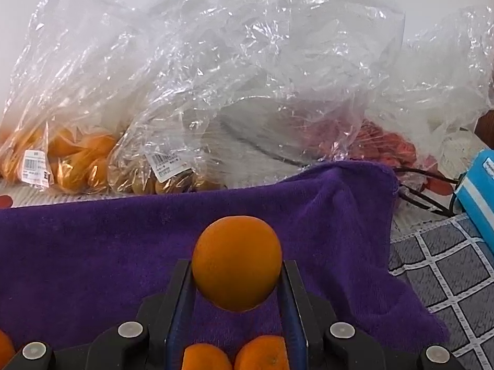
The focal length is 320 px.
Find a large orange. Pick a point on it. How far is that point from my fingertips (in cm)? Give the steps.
Where the fingertips would meet: pixel (238, 277), depth ≈ 12.9 cm
Large orange: pixel (237, 270), depth ≈ 10.2 cm
Ahead = object depth − fingertip depth = 10.2 − 12.9 = -2.7 cm
Right of the fingertips ≈ -0.1 cm
Down from the fingertips ≈ -1.0 cm
Straight-line distance = √(ahead² + right² + down²) = √((-2.7)² + (-0.1)² + (-1.0)²) = 2.9 cm
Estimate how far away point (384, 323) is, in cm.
15.2
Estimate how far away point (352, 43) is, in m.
0.190
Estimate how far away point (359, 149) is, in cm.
28.7
